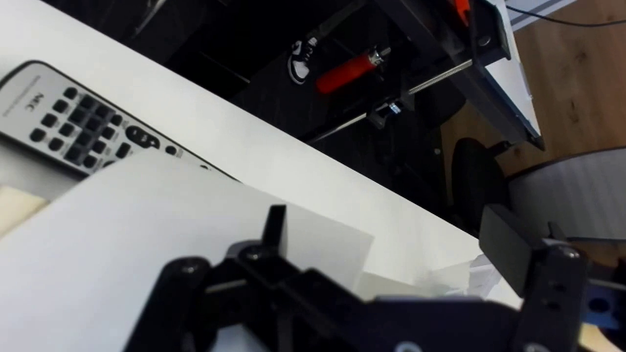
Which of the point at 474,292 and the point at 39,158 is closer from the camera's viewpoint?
the point at 39,158

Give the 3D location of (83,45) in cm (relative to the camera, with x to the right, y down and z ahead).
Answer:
(-15.5, -8.8, 24.1)

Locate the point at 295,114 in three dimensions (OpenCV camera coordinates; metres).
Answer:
(-0.080, -0.249, 1.432)

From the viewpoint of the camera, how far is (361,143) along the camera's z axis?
1659 mm

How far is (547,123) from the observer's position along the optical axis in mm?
1784

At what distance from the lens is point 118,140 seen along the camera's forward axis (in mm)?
217

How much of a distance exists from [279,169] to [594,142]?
1800 mm

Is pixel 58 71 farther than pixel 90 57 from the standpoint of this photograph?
No

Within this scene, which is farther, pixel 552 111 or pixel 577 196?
pixel 552 111

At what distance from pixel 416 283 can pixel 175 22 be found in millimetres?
1053

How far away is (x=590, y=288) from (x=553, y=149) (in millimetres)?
1946

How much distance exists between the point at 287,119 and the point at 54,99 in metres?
1.200

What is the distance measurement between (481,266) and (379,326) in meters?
0.394

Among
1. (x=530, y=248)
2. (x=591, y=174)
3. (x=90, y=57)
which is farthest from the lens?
(x=591, y=174)

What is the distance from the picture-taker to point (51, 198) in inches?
7.81

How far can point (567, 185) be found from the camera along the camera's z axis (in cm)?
143.4

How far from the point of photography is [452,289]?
42.5 centimetres

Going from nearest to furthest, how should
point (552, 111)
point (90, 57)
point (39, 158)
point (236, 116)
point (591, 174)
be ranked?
point (39, 158) → point (90, 57) → point (236, 116) → point (591, 174) → point (552, 111)

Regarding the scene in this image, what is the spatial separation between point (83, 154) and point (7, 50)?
0.257ft

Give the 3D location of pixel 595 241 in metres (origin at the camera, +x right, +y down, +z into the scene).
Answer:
(1.029, 0.237, 1.319)

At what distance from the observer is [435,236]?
1.770 ft

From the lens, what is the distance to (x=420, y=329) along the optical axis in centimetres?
8.2

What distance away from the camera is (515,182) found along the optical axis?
1664mm
